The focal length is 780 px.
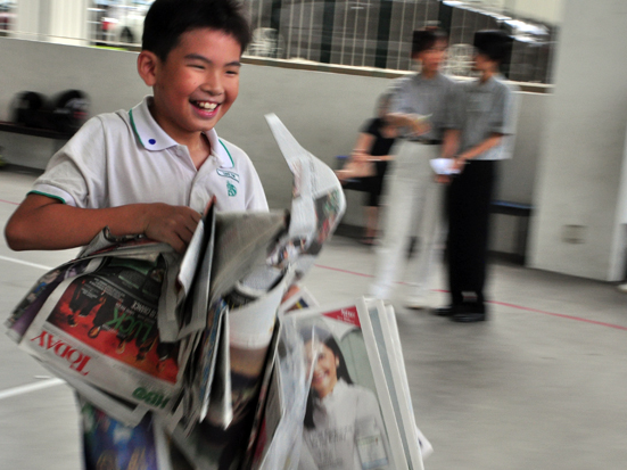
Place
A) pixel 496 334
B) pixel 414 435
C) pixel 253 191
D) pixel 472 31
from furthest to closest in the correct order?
1. pixel 472 31
2. pixel 496 334
3. pixel 253 191
4. pixel 414 435

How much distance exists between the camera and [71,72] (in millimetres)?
9399

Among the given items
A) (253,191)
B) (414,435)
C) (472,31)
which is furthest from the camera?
(472,31)

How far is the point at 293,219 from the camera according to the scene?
988 millimetres

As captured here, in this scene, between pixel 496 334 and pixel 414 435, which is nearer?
pixel 414 435

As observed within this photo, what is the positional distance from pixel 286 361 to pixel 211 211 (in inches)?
10.3

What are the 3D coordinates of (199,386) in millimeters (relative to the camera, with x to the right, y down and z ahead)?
(-149, 198, 1025)

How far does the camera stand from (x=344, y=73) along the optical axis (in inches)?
297

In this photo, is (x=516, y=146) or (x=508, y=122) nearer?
(x=508, y=122)

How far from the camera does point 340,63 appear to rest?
7.63m

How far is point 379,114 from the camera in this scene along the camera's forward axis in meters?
6.15

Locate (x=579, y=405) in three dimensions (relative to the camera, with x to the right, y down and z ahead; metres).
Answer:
(1.14, 0.73, 3.35)

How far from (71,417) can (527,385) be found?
6.52 feet

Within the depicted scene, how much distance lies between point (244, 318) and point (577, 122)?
533 cm

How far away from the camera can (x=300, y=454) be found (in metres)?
1.16

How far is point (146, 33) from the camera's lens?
1.26 meters

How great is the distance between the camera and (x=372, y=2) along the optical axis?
7.55 metres

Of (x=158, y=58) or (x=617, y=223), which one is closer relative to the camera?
(x=158, y=58)

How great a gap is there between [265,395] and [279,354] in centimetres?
6

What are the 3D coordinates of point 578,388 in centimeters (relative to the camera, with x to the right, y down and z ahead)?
(120, 70, 356)

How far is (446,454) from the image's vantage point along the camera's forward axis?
278cm

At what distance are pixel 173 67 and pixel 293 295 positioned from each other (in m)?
0.40

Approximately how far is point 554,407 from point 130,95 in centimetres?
675
